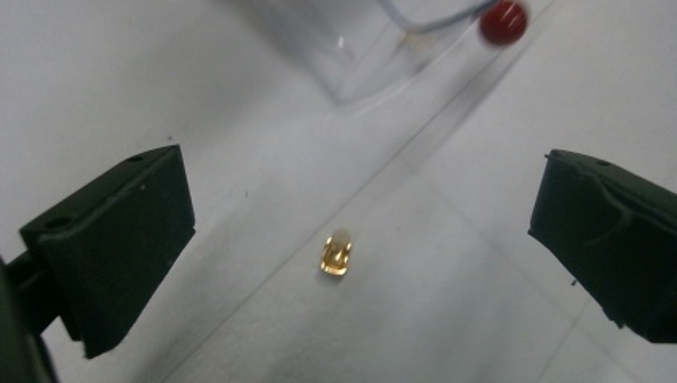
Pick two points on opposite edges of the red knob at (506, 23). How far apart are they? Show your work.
Real span ≈ 1.7 cm
Edges: (479, 23), (527, 23)
Apparent span = 527 - 479 = 48 px
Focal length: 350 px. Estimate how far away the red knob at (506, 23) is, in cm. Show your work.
Distance from the camera = focal length · real span / apparent span = 350 · 1.7 / 48 = 12.4 cm
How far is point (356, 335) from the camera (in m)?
0.12
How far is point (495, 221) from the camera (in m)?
0.14
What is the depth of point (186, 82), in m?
0.14
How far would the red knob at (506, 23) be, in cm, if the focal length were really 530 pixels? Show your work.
Distance from the camera = focal length · real span / apparent span = 530 · 1.7 / 48 = 18.8 cm
